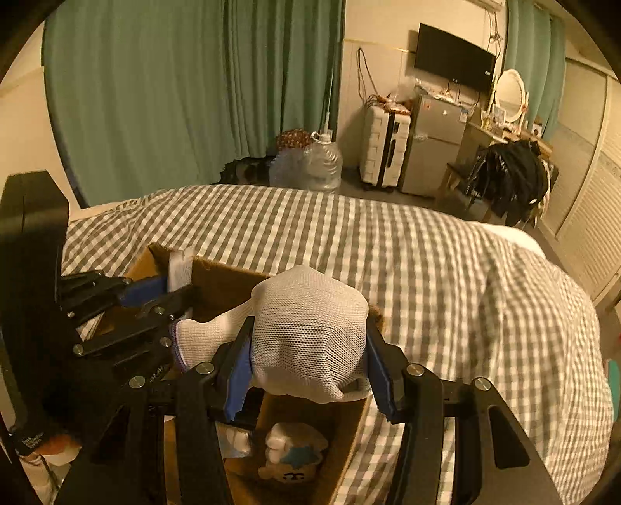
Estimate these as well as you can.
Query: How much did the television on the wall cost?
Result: The photo can't tell us that.
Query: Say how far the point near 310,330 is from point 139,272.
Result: 181 millimetres
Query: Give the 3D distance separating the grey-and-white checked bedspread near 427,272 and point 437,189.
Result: 1707 millimetres
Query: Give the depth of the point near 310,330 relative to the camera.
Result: 100 millimetres
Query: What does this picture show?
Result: A black gripper holds a white knitted item over an open cardboard box on a checked bed, with curtains, a suitcase, a small fridge and a wall-mounted TV in the background.
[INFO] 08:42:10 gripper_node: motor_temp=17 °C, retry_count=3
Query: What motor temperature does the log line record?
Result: 17 °C
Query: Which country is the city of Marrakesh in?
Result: Marrakesh is in Morocco.
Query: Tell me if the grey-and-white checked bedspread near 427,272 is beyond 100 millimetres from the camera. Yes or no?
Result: yes
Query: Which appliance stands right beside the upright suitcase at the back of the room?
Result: A small grey fridge
